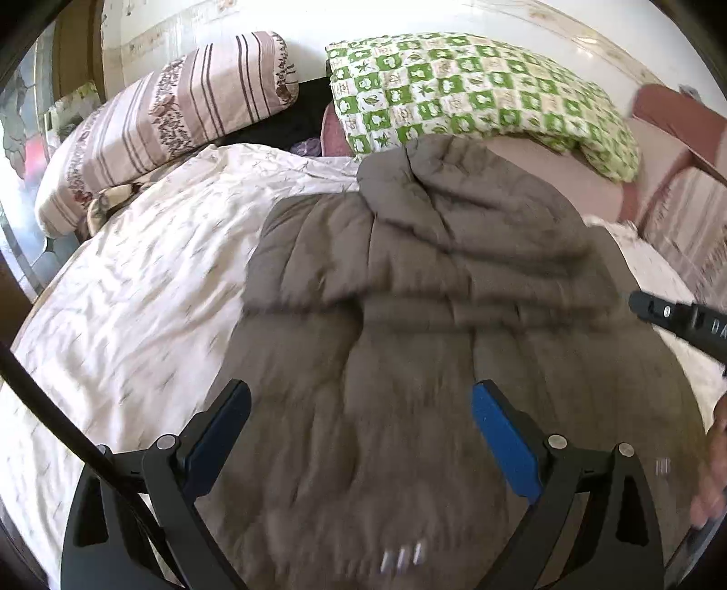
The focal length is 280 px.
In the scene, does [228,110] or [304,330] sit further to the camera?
[228,110]

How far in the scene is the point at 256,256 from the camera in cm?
24.2

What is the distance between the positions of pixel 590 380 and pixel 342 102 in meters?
0.529

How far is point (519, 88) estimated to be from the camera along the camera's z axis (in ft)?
1.014

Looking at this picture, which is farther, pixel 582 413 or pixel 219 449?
pixel 582 413

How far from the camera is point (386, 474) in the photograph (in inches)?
5.63

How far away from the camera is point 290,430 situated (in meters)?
0.156

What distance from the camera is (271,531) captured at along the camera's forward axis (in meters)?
0.113

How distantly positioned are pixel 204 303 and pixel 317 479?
208mm

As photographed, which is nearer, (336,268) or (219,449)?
(219,449)

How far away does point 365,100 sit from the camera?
1.261 ft

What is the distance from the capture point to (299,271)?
0.717 ft

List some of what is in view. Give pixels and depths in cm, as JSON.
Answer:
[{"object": "large grey-brown padded coat", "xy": [409, 318], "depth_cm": 21.3}, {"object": "cream patterned sheet", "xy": [136, 291], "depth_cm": 26.8}, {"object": "striped pillow", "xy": [173, 123], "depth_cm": 36.9}, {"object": "green-and-white checked quilt", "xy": [477, 100], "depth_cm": 34.0}]

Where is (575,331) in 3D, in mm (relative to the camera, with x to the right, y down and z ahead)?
(218, 29, 223)

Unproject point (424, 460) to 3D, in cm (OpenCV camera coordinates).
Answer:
(3.8, 9.5, 14.8)

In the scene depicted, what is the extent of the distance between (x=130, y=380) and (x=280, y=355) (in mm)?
159

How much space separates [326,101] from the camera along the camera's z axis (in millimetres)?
513

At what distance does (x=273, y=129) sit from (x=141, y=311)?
46.3 centimetres
